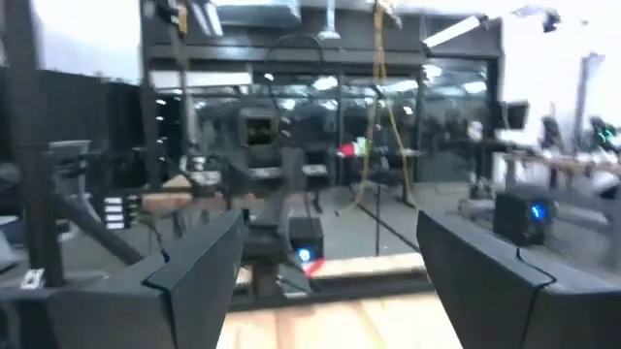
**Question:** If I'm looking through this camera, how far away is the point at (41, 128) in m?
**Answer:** 0.49

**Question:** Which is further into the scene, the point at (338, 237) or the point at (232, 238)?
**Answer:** point at (338, 237)

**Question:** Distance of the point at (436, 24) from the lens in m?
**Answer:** 4.54

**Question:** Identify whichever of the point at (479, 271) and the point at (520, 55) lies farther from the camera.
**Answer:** point at (520, 55)

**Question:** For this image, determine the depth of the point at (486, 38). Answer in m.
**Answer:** 4.61

